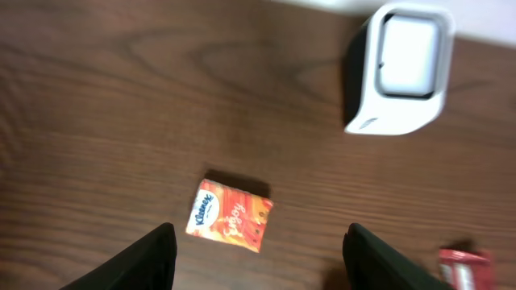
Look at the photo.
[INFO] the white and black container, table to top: 9 cm
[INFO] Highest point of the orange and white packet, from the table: 3 cm
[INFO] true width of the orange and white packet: 5 cm
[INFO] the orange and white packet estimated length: 7 cm
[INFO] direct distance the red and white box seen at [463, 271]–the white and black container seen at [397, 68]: 23 cm
